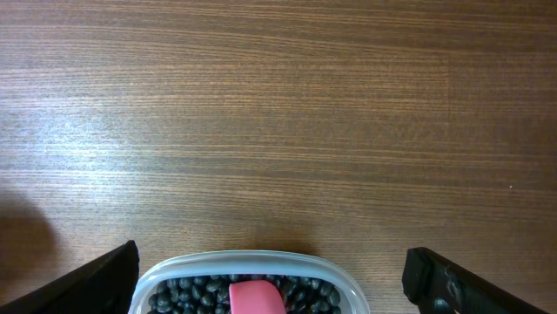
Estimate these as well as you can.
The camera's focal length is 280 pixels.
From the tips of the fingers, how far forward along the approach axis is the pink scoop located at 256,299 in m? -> 0.059
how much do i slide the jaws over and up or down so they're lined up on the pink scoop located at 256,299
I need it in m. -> 0.013 to the left, 0.093 down
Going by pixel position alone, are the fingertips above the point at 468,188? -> no
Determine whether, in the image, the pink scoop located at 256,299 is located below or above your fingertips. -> below
